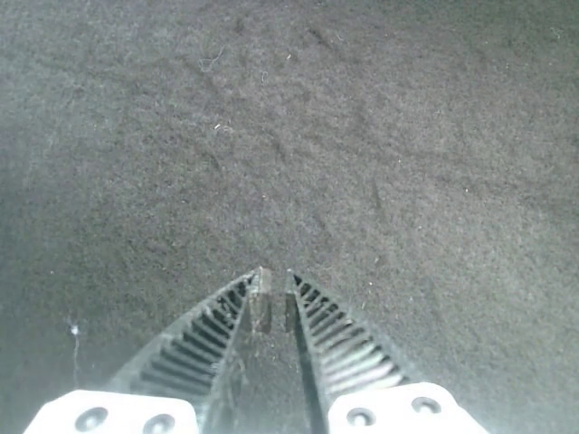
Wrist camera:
Input: distance from camera to the spot at x=374, y=417? Reply in plain English.
Output: 73mm.
Input: please estimate depth for the spot at x=435, y=160
Reply in plain English.
Output: 170mm from the camera.
Input: Who is nearer to the camera, the spot at x=478, y=414 or the spot at x=377, y=372? Reply in plain English.
Output: The spot at x=377, y=372 sits closer.
Input: distance from the spot at x=374, y=417 to the spot at x=435, y=160? Reply in plain English.
Output: Looks like 122mm.
Input: What is the distance between the camera and the spot at x=331, y=131? Reply in plain English.
Output: It's roughly 179mm from the lens.
Input: How much distance separates the camera from the spot at x=306, y=185? Reply in plain English.
Output: Estimated at 172mm.
